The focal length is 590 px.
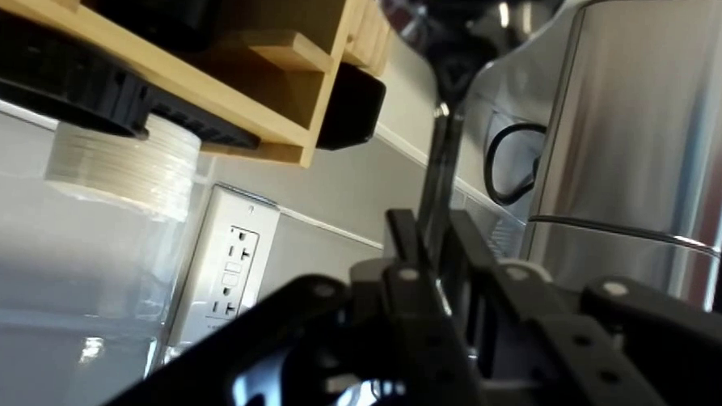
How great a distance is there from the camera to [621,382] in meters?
0.092

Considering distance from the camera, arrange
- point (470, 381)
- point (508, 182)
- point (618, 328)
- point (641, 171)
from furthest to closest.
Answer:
1. point (508, 182)
2. point (641, 171)
3. point (618, 328)
4. point (470, 381)

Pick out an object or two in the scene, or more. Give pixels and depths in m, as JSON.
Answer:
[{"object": "silver spoon", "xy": [455, 73], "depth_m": 0.151}]

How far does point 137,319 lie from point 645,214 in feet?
1.091

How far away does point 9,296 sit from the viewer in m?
0.308

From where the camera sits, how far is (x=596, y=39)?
0.437m

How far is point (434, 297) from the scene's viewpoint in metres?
0.121

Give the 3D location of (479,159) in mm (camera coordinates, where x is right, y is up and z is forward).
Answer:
(141, 52, 727)

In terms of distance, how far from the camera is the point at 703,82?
0.405m

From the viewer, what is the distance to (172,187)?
258 mm

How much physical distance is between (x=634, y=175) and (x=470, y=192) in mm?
319

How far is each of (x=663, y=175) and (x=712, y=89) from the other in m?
0.066

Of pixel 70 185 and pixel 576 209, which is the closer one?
pixel 70 185

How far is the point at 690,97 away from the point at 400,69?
23.9 centimetres

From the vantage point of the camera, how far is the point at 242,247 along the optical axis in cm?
42.8

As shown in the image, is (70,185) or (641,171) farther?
(641,171)

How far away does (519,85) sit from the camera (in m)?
0.637

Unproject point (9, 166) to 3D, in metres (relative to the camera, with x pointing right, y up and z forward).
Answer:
(-0.185, 0.019, 0.299)
